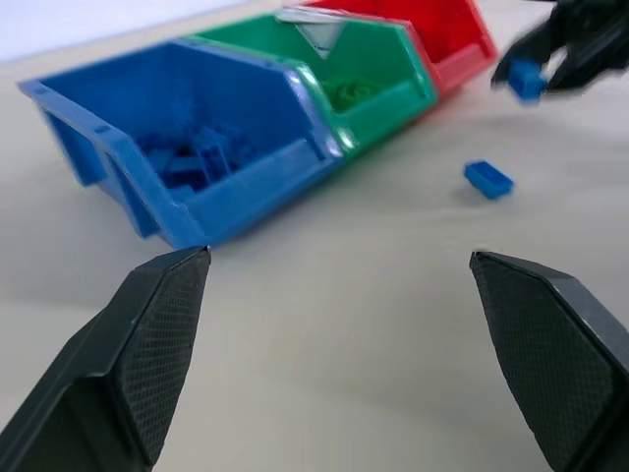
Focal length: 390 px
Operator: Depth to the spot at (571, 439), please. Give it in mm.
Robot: Its depth is about 64 mm.
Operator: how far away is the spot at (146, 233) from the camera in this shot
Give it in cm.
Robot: Approximately 23.8 cm.
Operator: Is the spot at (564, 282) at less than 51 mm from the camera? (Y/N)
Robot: N.
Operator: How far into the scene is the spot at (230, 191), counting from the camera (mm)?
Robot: Approximately 210 mm.
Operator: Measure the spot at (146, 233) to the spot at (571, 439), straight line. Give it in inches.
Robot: Estimated: 9.0 in.
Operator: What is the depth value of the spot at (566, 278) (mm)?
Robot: 74 mm, roughly.
